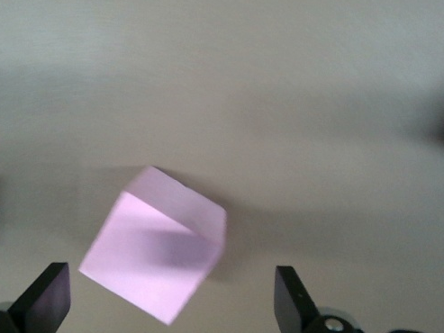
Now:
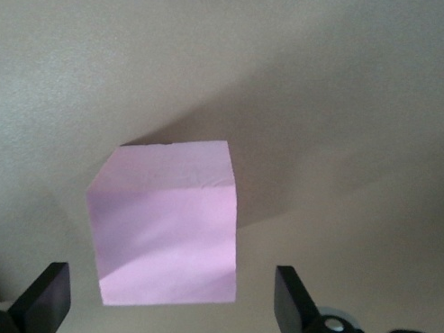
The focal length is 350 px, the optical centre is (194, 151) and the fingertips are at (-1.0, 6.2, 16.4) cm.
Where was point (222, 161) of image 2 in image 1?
[218, 223]
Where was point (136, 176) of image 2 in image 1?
[159, 199]
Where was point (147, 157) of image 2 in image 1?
[169, 189]
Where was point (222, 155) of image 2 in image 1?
[220, 219]
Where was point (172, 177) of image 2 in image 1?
[182, 215]
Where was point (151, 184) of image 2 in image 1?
[168, 211]
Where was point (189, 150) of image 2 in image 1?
[199, 201]
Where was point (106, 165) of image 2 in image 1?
[140, 175]
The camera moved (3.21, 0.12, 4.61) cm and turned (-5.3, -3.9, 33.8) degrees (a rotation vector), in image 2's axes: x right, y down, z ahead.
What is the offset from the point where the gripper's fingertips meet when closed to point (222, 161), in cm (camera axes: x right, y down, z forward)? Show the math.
Match in image 1: (218, 223)
Lens distortion: small
Corrected for the turn = (218, 223) rotated by (5.3, 3.9, -33.8) degrees = (267, 160)
Disparity in x = 267 − 222 = 45 px
Pixels from centre = 267 − 194 = 73 px
Depth = (focal length × move right − pixels from centre × move ahead) / disparity = (350 × 3.21 − 73 × 4.61) / 45 = (1123.5 − 336.53) / 45 = 786.97 / 45 = 17.5 cm
Right of the camera = (x − centre x) × depth / focal length = (222 − 194) × 17.5 / 350 = 1.4 cm
Down from the camera = (y − centre y) × depth / focal length = (161 − 151) × 17.5 / 350 = 0.5 cm
From the fingertips = (right, down, depth) − fingertips = (1.4, 0.5, 17.5) − (-1.0, 6.2, 16.4) = (2.4, -5.7, 1.1) cm
Would closing now pinch that exact spot? no
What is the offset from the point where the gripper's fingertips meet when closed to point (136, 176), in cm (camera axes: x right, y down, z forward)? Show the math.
Match in image 1: (159, 199)
Lens distortion: small
Corrected for the turn = (159, 199) rotated by (5.3, 3.9, -33.8) degrees = (205, 172)
Disparity in x = 205 − 136 = 69 px
Pixels from centre = 205 − 194 = 11 px
Depth = (focal length × move right − pixels from centre × move ahead) / disparity = (350 × 3.21 − 11 × 4.61) / 69 = (1123.5 − 50.71) / 69 = 1072.79 / 69 = 15.5 cm
Right of the camera = (x − centre x) × depth / focal length = (136 − 194) × 15.5 / 350 = -2.6 cm
Down from the camera = (y − centre y) × depth / focal length = (176 − 151) × 15.5 / 350 = 1.1 cm
From the fingertips = (right, down, depth) − fingertips = (-2.6, 1.1, 15.5) − (-1.0, 6.2, 16.4) = (-1.6, -5.1, -0.9) cm
Would closing now pinch that exact spot? no
